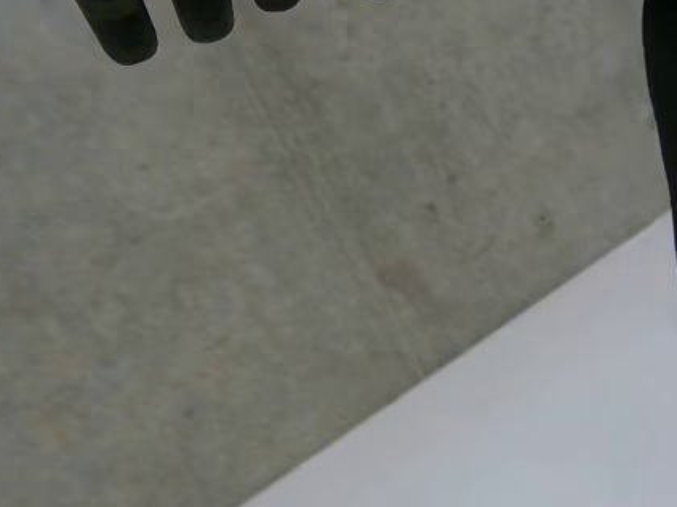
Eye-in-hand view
- the point at x=418, y=59 depth estimate: 65.8 cm
- camera range to the point at x=556, y=229: 69.7 cm
- Distance (the point at x=418, y=59, the point at x=271, y=405): 38.4 cm
- the point at x=271, y=405 z distance from camera: 61.5 cm
- the point at x=58, y=101 depth: 57.2 cm
